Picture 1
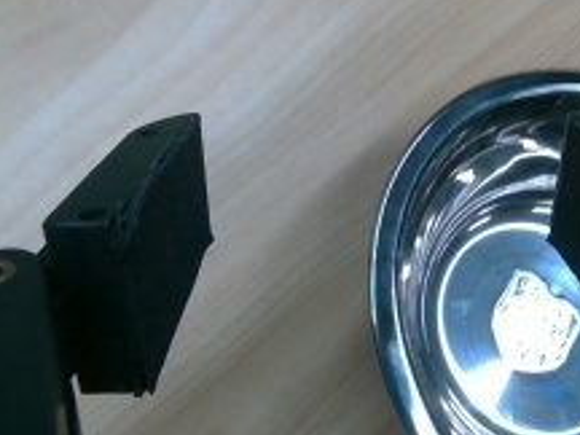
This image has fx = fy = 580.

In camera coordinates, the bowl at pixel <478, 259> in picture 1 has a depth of 8 in.
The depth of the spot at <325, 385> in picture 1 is 7 in.
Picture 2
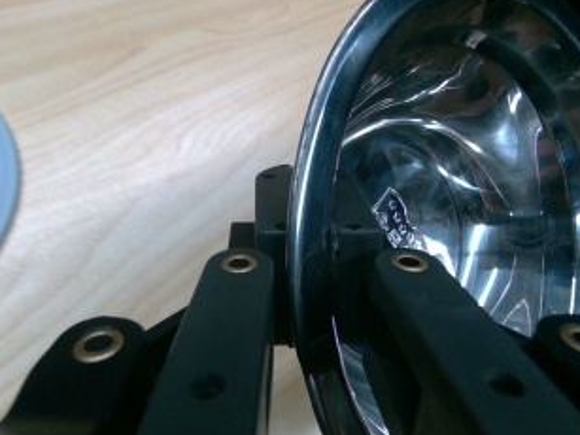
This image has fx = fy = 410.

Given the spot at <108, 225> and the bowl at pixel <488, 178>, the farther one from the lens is the spot at <108, 225>.
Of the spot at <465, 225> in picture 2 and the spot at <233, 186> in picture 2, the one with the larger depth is the spot at <233, 186> in picture 2.
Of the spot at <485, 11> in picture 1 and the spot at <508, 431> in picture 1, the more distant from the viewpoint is the spot at <485, 11> in picture 1.
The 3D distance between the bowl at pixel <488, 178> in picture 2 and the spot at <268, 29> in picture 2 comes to 8 in.
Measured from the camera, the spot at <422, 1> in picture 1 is 9 in away.
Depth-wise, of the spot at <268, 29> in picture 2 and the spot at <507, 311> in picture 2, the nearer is the spot at <507, 311> in picture 2.
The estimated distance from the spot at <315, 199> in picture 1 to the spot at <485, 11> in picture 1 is 5 in.
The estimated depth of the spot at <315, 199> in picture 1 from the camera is 8 in.
